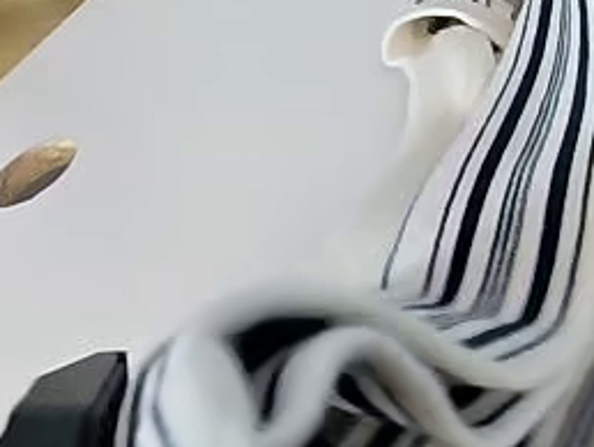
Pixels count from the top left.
The spot at pixel (74, 222) vs the spot at pixel (31, 427): is the first one nearer the camera? Return a boolean.
false
Give the depth of the spot at pixel (54, 309) relative to the camera.
22 cm
If I drew a straight line from the spot at pixel (31, 427) to the spot at pixel (526, 104), how long would it be?
15 cm
Measure the straight-line distance from the spot at pixel (54, 309) to the spot at pixel (567, 383).
16 cm
What depth does the camera see the spot at pixel (367, 263) at?
18 cm
Can you tell how far the spot at pixel (567, 383) is from the camera?
14 cm
Give the depth of the spot at pixel (526, 104) relative to the camera.
18 cm
